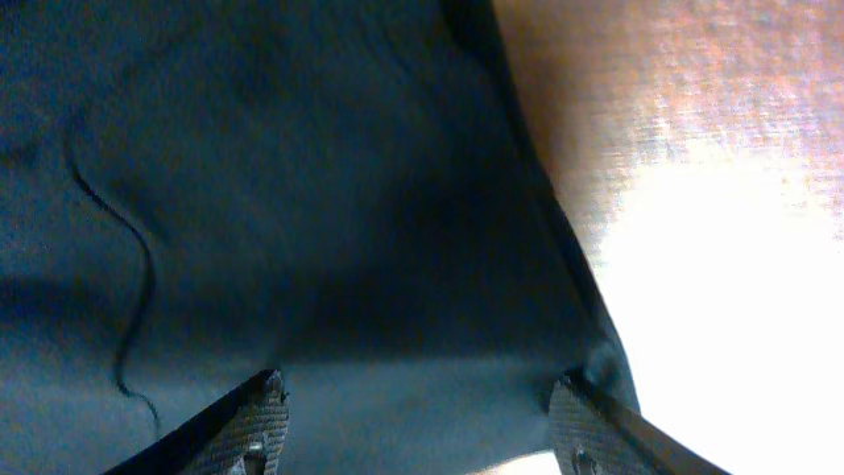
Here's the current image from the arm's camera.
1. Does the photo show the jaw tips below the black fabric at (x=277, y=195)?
Yes.
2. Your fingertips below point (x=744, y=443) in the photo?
No.
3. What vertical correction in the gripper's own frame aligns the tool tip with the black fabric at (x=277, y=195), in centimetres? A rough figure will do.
Up: 4 cm.
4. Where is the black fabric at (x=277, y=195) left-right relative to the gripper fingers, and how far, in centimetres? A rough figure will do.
Left: 3 cm.
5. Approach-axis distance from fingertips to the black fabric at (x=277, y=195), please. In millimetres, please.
8 mm.
